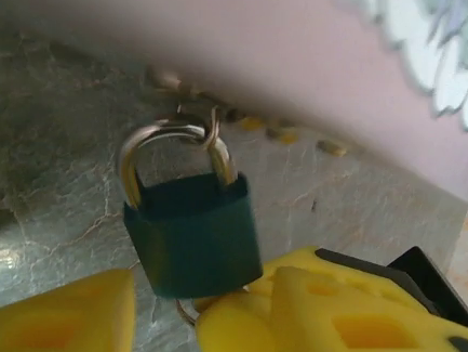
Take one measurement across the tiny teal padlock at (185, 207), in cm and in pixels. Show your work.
Physical size ≈ 2.7 cm
Edge pixels: (125, 218), (248, 196)
Size in pixels = √((248 - 125)² + (218 - 196)²) = 125 px
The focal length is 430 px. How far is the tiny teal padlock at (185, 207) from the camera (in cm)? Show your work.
Distance from the camera = focal length × physical size / size in pixels = 430 × 2.7 / 125 = 9.3 cm
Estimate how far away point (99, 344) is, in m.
0.07
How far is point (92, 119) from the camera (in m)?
0.11
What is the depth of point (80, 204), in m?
0.11
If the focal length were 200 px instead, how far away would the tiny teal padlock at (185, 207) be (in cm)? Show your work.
Distance from the camera = focal length × physical size / size in pixels = 200 × 2.7 / 125 = 4.3 cm
